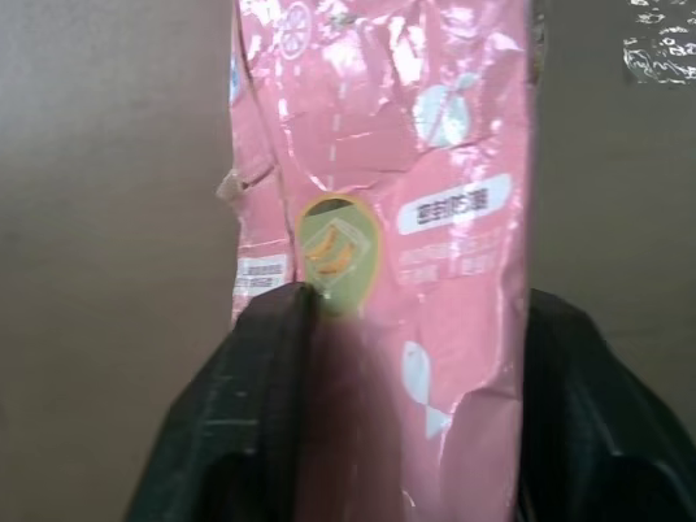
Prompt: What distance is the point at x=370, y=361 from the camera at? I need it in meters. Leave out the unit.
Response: 0.080

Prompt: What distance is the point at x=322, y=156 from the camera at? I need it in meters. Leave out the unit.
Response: 0.102

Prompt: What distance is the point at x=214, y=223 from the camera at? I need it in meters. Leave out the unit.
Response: 0.130

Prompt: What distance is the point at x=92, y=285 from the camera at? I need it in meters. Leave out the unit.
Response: 0.128

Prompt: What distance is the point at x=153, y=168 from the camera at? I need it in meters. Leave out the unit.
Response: 0.134

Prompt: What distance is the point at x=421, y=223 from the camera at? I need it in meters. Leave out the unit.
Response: 0.080

